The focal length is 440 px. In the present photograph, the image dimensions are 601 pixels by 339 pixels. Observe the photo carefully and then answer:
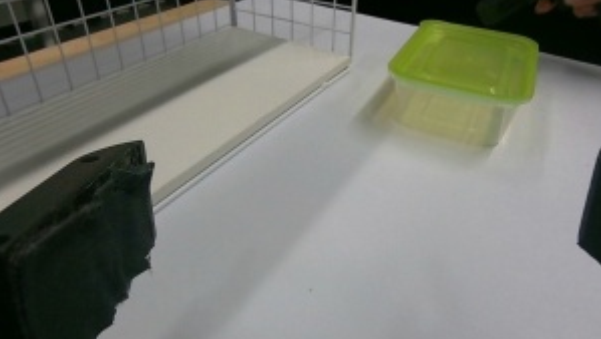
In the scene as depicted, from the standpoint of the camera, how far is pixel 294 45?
1.531 ft

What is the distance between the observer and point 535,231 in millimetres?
264

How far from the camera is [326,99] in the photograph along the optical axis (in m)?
0.399

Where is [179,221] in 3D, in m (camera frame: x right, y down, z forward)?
(-0.072, 0.031, 0.270)

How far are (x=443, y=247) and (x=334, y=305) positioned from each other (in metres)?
0.077

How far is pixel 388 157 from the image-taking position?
1.071ft

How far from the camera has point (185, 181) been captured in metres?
0.291

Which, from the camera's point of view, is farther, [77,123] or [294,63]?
[294,63]

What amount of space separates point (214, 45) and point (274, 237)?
0.899 ft

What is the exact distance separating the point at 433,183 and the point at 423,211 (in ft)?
0.105

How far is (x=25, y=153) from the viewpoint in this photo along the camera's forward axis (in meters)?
0.298

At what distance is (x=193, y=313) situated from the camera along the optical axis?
0.717 ft

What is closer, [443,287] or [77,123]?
[443,287]

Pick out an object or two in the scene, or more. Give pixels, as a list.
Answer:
- box (465, 63)

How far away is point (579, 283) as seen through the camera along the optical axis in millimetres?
233

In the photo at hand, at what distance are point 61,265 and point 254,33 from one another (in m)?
0.457

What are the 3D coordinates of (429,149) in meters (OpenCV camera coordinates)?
(0.101, -0.016, 0.335)

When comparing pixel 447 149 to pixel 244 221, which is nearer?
pixel 244 221
